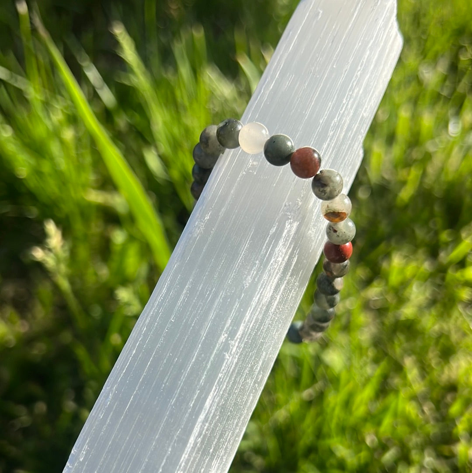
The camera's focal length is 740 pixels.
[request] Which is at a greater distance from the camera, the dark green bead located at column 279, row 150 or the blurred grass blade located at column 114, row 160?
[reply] The blurred grass blade.
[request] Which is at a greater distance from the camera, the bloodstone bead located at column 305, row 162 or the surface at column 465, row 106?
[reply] The surface at column 465, row 106.
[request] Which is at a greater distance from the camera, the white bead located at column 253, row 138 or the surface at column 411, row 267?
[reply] The surface at column 411, row 267.
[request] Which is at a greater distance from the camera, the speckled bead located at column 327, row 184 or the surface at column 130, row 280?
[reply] The surface at column 130, row 280.
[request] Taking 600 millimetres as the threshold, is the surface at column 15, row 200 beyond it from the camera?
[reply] No.
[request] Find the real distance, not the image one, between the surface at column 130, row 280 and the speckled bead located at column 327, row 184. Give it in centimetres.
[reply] Around 12.3 centimetres.
